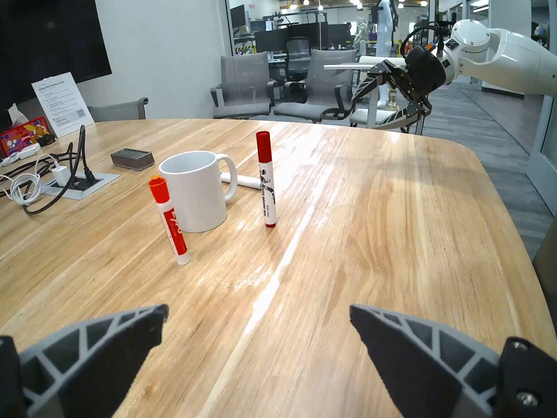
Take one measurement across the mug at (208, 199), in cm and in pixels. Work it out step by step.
Real size ≈ 12.2 cm
Edge pixels: (191, 151), (218, 225)
Apparent size = √((218 − 191)² + (225 − 151)²) = 79 px
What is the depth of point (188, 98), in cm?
214.9
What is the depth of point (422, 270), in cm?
30.3
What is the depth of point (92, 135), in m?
1.02
